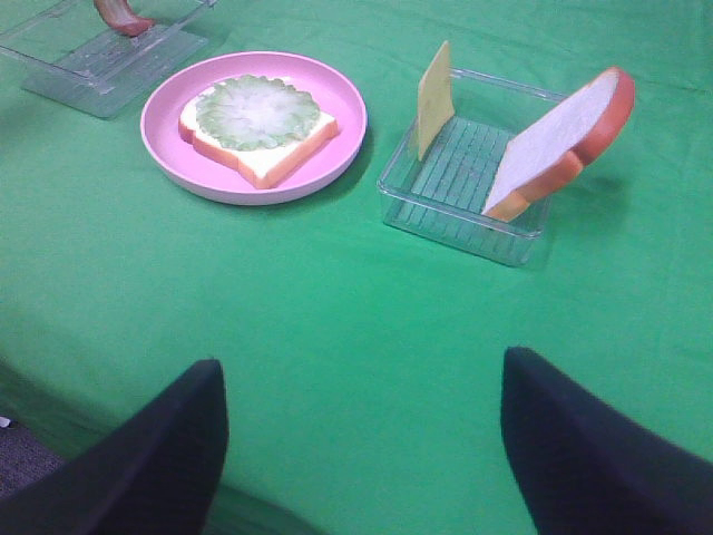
Q: Pixel <705, 33>: more than 90 centimeters from the lens or not? (Y/N)
A: N
Q: Of pixel <642, 492> and pixel <540, 317>, which is a longer way from the camera?
A: pixel <540, 317>
Q: Which of pixel <378, 135> and pixel <114, 377> is at the front, depth-wise?
A: pixel <114, 377>
Q: Report the depth value at pixel <59, 479>. A rough figure will do.
A: 8 centimeters
Q: I'd like the distance from the camera to pixel <511, 283>. A rough figure will do.
A: 44 centimeters
Q: I need the actual distance from pixel <59, 479> to pixel <642, 492>, not the on-screen one. A rough figure will do.
A: 7 centimeters
